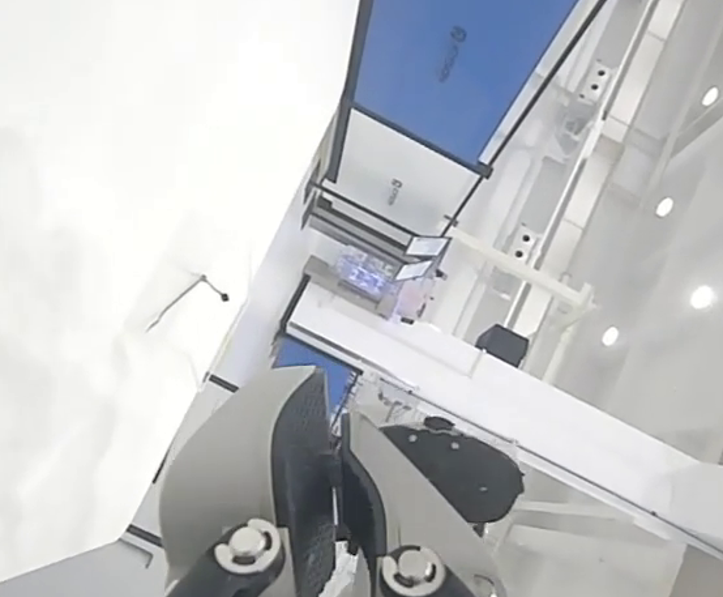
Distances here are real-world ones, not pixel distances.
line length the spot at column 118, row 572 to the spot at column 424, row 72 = 2.96 meters
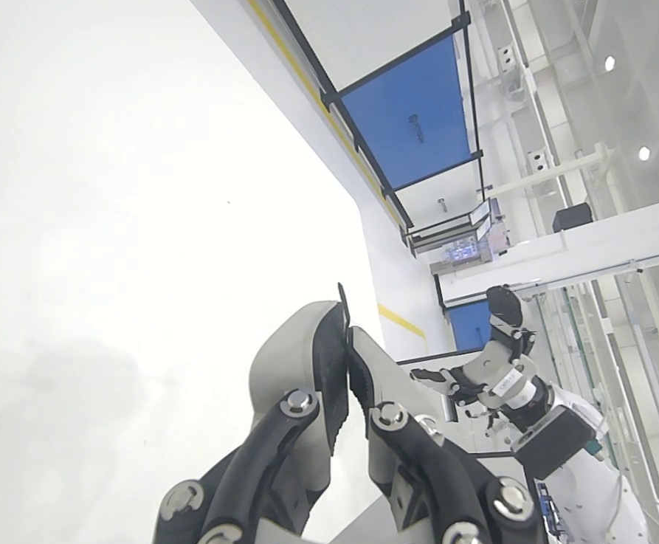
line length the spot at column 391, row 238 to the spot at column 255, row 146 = 3.37 meters
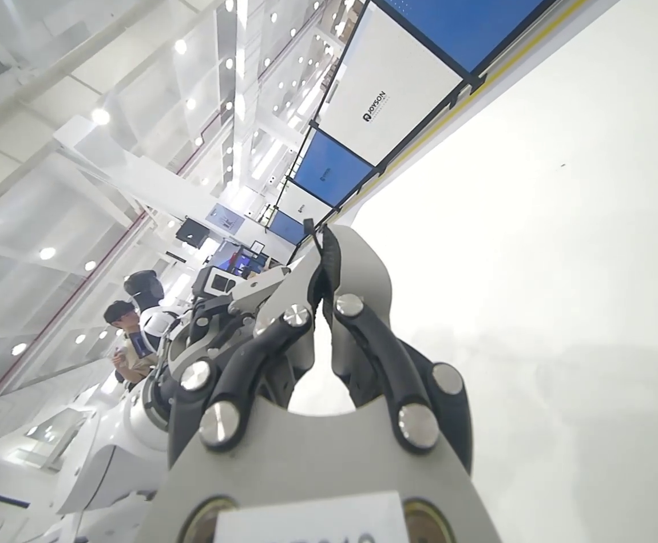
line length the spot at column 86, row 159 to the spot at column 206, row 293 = 5.47 meters
